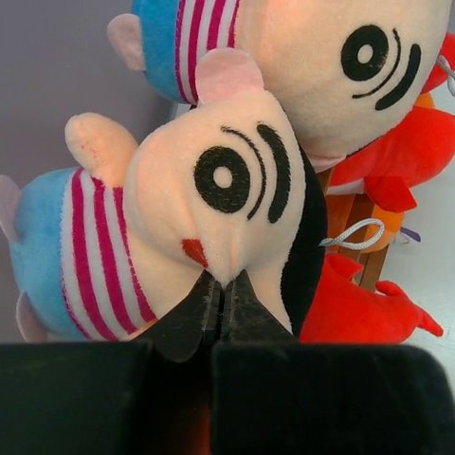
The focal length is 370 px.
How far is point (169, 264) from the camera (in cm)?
13.8
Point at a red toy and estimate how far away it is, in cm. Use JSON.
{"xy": [347, 313], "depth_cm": 27.3}
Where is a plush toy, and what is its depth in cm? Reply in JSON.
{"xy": [113, 236], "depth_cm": 14.6}
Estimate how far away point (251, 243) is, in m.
0.13
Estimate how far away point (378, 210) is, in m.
0.39
